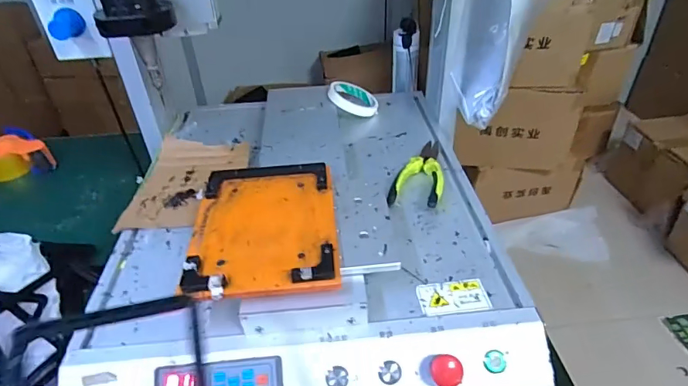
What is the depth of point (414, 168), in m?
0.602
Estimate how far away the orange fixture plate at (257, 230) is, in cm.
47.9
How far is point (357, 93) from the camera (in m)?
0.765
